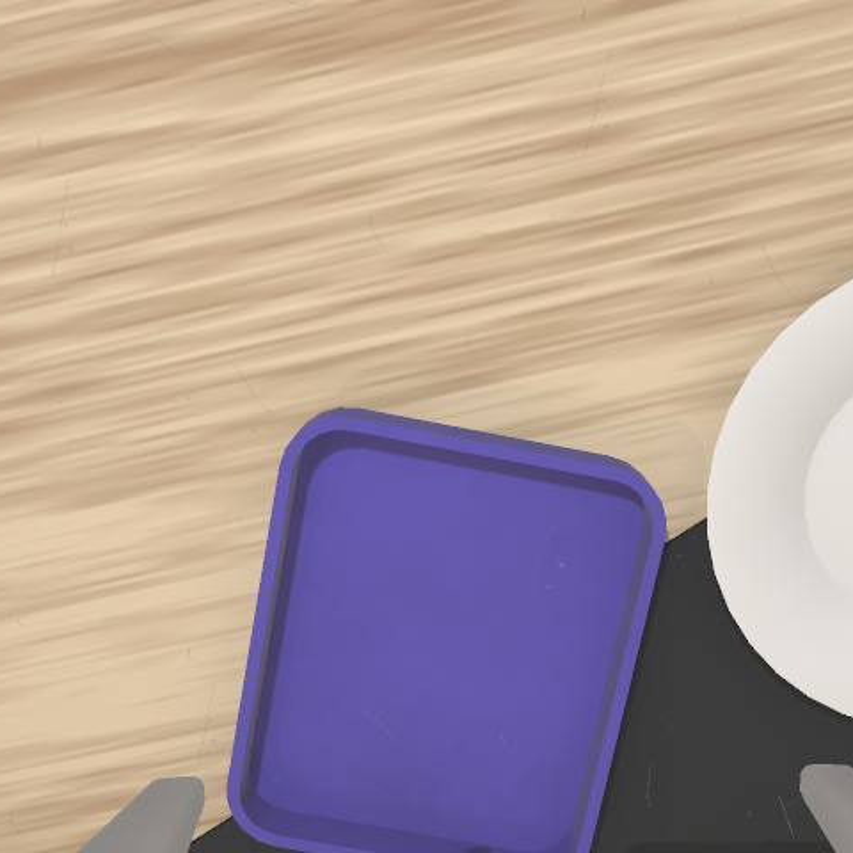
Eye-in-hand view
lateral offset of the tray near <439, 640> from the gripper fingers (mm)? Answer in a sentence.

Lining my fingers up with the tray near <439, 640> takes a sideways move of 8 mm to the left.

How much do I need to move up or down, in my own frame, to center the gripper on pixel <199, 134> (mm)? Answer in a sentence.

Seen from the wrist camera, pixel <199, 134> sits off the gripper axis vertically, at 112 mm up.

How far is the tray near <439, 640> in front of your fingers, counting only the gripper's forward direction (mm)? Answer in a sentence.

Along where the gripper points, the separation between its tips and the tray near <439, 640> is 204 mm.

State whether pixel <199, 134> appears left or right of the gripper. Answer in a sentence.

The lateral correction needed for pixel <199, 134> is to the left.

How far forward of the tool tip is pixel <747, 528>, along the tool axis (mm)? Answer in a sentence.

For the fingertips to be even with pixel <747, 528>, the arm must advance 193 mm.

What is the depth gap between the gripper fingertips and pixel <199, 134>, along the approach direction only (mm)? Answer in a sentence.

Projected onto the approach axis, the distance from the fingertips to pixel <199, 134> comes to 213 mm.

